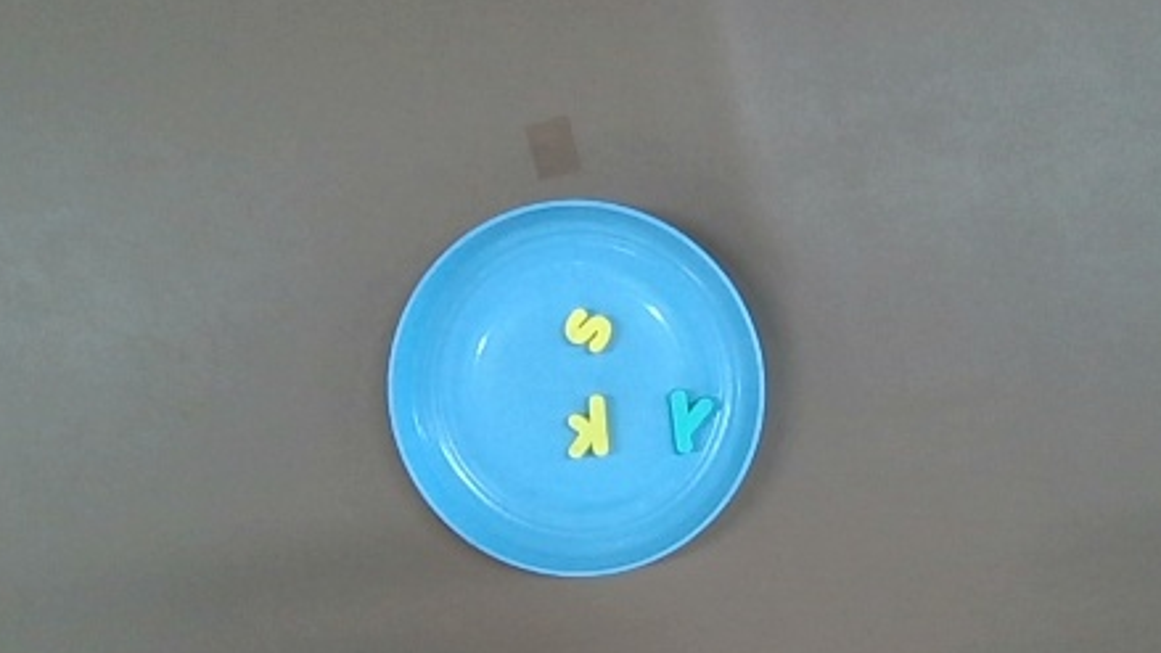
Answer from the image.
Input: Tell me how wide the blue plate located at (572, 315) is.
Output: 20 cm
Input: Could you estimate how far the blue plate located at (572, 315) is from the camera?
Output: 55 cm
